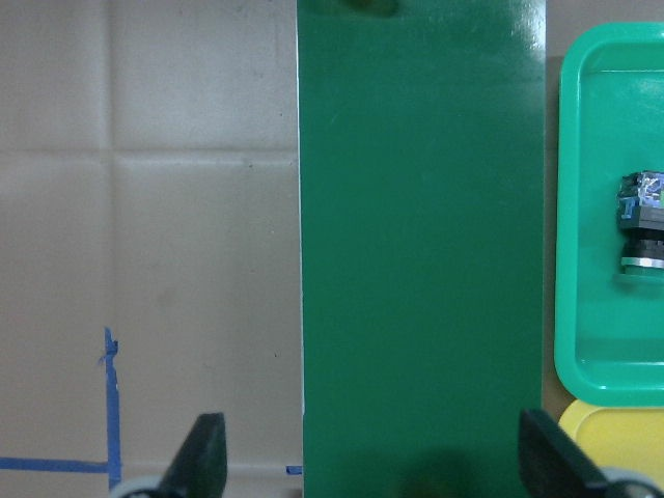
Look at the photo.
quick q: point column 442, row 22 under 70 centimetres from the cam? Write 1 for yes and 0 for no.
1
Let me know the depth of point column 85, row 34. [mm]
367 millimetres
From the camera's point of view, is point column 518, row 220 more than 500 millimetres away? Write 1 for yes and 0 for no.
0
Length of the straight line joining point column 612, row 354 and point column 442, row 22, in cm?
27.1 centimetres
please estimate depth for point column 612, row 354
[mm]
362 millimetres
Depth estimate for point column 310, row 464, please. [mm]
303 millimetres
